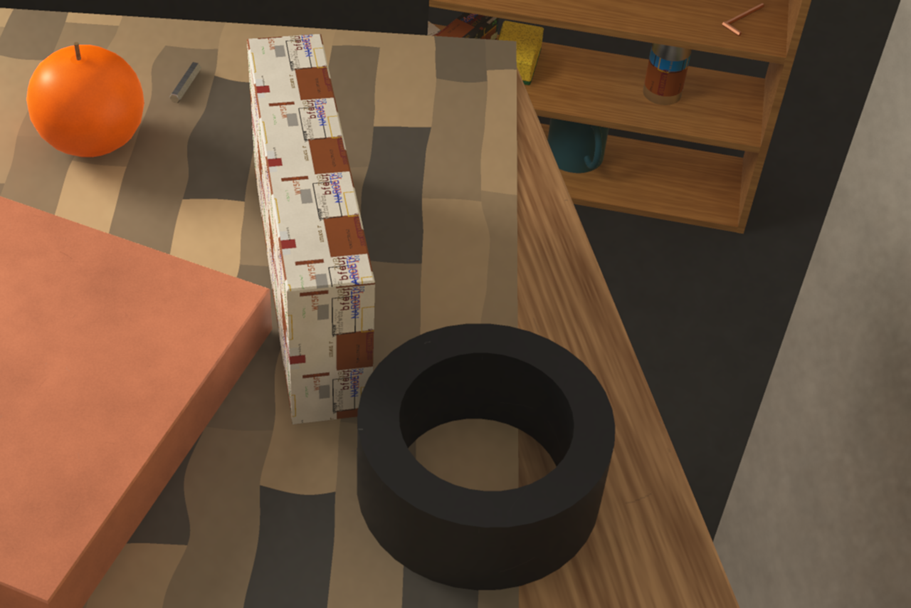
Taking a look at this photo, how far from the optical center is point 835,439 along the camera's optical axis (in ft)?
3.538

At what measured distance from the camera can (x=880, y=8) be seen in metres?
2.366

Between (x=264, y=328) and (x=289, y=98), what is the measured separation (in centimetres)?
11.3

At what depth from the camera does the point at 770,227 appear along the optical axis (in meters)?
1.976

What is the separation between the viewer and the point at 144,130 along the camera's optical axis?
0.792 metres

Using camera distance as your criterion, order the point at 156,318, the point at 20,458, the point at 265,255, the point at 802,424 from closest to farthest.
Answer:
the point at 20,458
the point at 156,318
the point at 265,255
the point at 802,424

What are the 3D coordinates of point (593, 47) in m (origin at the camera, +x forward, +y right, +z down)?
(2.243, 0.223, -0.413)

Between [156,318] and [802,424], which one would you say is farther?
[802,424]

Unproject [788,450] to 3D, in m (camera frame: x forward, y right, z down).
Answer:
(1.168, 0.279, 0.123)

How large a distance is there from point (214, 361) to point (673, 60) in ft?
4.323

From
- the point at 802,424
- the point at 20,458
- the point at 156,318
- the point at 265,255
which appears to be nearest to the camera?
the point at 20,458

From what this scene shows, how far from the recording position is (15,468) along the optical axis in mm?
591

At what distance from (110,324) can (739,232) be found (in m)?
1.432

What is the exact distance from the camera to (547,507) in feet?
1.879

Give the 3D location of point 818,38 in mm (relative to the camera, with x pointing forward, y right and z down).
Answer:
(2295, 599, -437)

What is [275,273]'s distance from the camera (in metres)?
0.662

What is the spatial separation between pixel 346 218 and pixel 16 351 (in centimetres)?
16.4

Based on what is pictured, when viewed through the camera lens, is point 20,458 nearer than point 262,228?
Yes

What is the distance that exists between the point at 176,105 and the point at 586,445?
0.352 metres

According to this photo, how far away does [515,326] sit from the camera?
2.316 ft

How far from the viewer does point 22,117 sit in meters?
0.794

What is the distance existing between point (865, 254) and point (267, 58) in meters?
0.498

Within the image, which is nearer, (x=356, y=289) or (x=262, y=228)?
(x=356, y=289)
